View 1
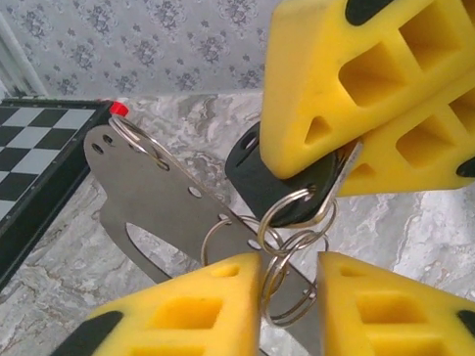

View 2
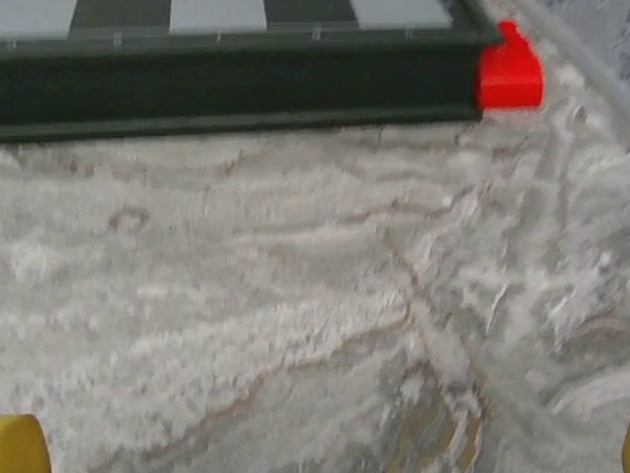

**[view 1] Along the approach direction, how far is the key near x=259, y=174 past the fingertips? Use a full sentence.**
The along-axis distance from the fingertips to the key near x=259, y=174 works out to 7 millimetres.

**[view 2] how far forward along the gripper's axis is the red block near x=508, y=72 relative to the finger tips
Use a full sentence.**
Counting only the direction the gripper points, the red block near x=508, y=72 is ahead of the jaw tips by 207 millimetres.

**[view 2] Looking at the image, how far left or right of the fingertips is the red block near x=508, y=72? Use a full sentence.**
The side offset from the fingertips to the red block near x=508, y=72 works out to 83 millimetres right.

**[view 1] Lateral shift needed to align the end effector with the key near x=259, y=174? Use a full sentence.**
The lateral move that lines the hand up with the key near x=259, y=174 is 7 millimetres left.

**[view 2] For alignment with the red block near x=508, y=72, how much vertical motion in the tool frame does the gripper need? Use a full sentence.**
In the gripper frame, the vertical correction needed to align with the red block near x=508, y=72 is 18 millimetres up.

